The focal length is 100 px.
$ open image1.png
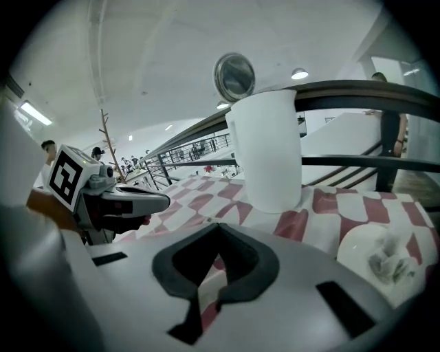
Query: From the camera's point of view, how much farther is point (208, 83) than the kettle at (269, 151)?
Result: 10.9 ft.
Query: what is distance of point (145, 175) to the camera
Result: 5.4 ft.
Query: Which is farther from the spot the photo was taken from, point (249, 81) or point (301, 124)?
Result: Point (301, 124).
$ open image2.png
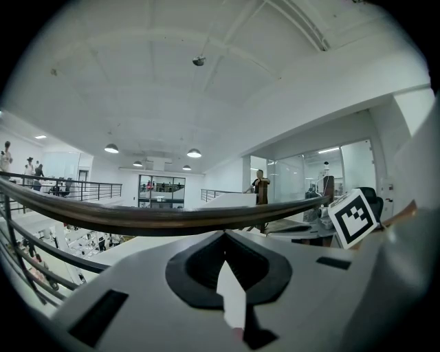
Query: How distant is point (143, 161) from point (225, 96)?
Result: 18.2 ft.
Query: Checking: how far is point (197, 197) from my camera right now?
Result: 19.1 ft.
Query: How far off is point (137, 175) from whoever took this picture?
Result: 16.9 ft.
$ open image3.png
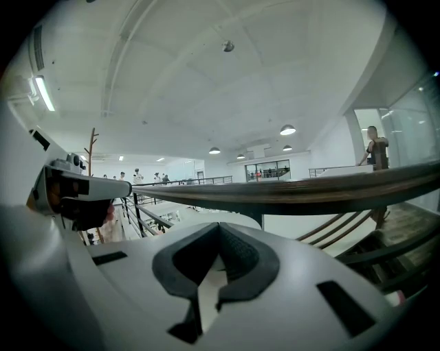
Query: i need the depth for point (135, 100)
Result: 7.3 ft.
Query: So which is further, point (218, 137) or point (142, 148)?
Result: Point (218, 137).
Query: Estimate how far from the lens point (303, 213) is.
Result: 0.6 ft.
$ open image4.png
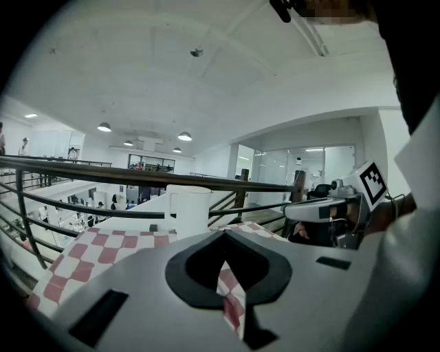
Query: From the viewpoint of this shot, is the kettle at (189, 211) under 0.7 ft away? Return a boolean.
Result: False
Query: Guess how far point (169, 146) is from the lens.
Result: 19.4 ft.
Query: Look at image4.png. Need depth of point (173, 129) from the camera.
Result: 16.1 ft.
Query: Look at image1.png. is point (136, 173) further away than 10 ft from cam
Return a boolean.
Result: False
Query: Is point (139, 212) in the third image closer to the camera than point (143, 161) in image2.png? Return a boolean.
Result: True
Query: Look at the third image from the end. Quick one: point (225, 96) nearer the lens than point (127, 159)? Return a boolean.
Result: True
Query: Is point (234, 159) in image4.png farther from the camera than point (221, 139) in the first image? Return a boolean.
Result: False
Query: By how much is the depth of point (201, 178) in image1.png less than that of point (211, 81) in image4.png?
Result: 5.8 ft.
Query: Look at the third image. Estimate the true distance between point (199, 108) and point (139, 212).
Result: 11.6 ft.
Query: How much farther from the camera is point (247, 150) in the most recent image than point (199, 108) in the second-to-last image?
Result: 3.3 ft.
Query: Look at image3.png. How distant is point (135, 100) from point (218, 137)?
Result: 13.7 ft.
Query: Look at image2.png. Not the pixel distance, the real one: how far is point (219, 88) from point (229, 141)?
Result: 5.7 ft.
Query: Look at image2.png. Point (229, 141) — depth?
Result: 11.8 ft.
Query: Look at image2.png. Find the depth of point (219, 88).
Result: 7.4 ft.
